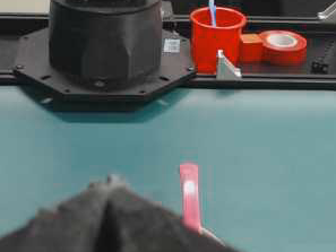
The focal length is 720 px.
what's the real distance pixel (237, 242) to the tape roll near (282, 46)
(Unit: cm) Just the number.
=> 35.7
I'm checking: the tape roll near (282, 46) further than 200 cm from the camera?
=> no
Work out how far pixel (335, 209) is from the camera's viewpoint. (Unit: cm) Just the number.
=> 63.3
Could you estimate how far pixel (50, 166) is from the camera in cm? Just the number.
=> 65.1
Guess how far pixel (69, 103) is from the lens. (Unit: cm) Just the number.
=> 74.5
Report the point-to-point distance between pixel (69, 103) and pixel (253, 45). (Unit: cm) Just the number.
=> 25.3
